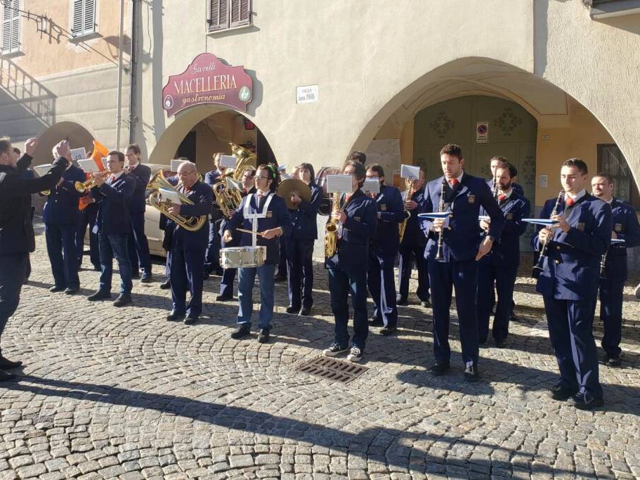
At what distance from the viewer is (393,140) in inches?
525

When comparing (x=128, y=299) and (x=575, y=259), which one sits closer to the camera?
(x=575, y=259)

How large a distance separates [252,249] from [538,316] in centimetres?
375

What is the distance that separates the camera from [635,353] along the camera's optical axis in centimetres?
568

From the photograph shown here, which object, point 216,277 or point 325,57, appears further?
point 325,57

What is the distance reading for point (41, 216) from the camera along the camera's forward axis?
17.3 m

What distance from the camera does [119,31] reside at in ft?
46.3

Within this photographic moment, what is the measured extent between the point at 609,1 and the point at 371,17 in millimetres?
3933

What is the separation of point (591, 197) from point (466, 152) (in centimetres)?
879

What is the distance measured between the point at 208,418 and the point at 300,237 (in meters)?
3.41

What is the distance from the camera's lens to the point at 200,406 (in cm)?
421

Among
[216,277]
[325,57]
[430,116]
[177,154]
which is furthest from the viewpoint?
[177,154]

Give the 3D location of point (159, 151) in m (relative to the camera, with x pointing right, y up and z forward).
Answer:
(-3.82, 2.11, 13.67)

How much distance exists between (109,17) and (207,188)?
393 inches

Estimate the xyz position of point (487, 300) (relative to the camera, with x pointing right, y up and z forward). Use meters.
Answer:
(1.64, -0.59, 5.64)

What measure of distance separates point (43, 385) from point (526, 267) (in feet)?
28.1

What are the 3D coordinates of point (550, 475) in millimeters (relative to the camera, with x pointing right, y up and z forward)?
(1340, -1369, 3353)

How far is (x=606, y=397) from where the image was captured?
14.9 feet

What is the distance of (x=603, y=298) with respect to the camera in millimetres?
5527

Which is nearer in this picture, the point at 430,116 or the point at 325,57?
the point at 325,57

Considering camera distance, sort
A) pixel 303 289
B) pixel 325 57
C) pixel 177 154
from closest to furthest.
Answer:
pixel 303 289 → pixel 325 57 → pixel 177 154

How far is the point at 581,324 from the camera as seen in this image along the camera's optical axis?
424 cm

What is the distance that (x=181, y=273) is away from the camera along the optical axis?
6.64 metres
